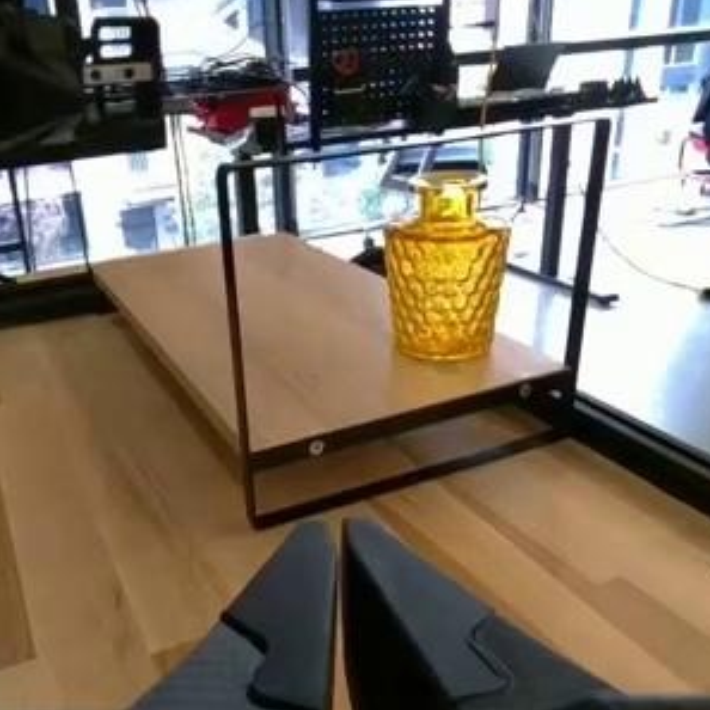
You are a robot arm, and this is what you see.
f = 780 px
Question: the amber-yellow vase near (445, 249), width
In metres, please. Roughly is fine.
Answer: 0.06

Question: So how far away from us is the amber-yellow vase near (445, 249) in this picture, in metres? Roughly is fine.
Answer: 0.43

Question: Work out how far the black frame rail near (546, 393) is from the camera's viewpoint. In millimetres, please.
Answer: 468

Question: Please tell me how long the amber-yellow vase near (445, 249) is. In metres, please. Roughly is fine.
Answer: 0.11

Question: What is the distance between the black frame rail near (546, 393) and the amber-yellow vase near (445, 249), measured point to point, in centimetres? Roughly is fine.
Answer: 11

